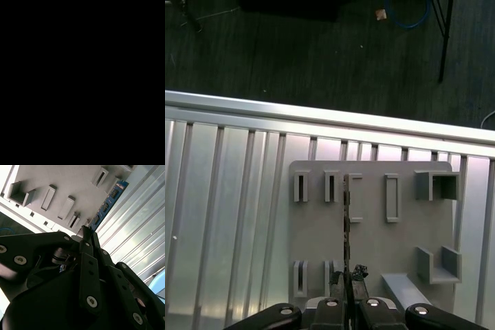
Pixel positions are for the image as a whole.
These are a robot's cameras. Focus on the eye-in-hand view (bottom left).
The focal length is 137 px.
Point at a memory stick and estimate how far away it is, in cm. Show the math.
Location: (109, 203)
Endpoints: (91, 228), (124, 180)
Size in the image = sqrt((124 - 91)^2 + (228 - 180)^2) = 58 px
Actual size: about 5.9 cm
Depth = focal length * actual size / size in the image = 137 * 5.9 / 58 = 13.9 cm
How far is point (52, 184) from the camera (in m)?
0.296
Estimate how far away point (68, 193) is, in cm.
30.5
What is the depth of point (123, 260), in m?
0.400
